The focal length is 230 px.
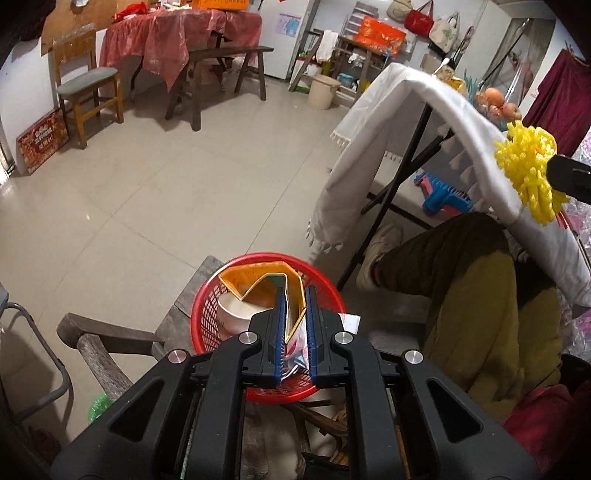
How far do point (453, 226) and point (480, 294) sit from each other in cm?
15.0

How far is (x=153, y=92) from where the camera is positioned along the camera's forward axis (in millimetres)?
1397

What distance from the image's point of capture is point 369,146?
27.9 centimetres

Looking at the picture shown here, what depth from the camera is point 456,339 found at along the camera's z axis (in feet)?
0.685

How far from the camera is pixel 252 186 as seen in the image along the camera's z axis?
1011 millimetres

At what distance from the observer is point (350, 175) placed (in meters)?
0.350

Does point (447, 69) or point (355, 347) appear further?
point (447, 69)

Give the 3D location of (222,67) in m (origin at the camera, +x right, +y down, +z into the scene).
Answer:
(-0.658, -1.515, 1.538)

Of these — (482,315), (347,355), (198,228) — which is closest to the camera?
(347,355)

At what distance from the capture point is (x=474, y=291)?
22.1cm

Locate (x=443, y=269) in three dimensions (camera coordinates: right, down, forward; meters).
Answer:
(0.241, 0.053, 0.313)

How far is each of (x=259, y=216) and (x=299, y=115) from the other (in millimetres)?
1132

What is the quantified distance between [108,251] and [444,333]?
0.982 m

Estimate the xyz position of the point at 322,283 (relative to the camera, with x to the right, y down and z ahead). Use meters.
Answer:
(0.038, 0.067, 0.322)

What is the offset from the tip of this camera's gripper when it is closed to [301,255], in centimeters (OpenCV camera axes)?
(2.1, 3.6, 73.2)

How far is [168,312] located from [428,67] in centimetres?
88.9

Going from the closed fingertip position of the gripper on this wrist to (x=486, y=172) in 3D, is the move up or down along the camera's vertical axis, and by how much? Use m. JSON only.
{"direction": "up", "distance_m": 0.104}

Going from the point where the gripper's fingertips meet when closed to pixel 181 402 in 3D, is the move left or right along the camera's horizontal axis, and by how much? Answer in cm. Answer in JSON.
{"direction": "left", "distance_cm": 3.5}

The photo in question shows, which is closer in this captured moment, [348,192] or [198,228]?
[348,192]

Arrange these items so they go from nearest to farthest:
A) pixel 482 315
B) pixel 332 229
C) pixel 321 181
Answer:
pixel 482 315 < pixel 332 229 < pixel 321 181

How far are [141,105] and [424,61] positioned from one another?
6.046 feet

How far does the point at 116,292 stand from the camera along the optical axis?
0.566 metres

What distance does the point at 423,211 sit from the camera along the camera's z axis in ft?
4.242

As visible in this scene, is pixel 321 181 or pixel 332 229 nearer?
pixel 332 229

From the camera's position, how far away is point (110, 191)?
77.3cm

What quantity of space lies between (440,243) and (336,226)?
0.230m

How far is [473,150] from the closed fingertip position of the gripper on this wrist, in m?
0.228
